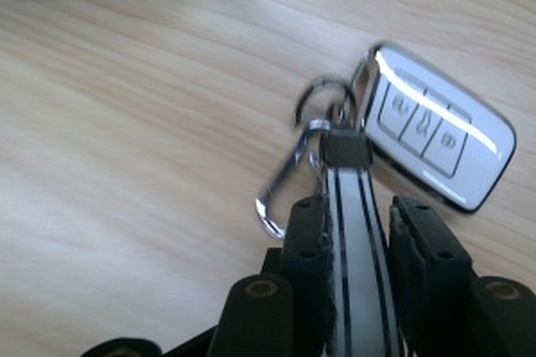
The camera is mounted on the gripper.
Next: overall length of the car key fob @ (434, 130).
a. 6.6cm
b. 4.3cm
a
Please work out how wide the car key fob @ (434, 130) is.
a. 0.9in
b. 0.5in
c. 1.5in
c
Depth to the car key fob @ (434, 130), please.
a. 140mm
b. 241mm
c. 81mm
a
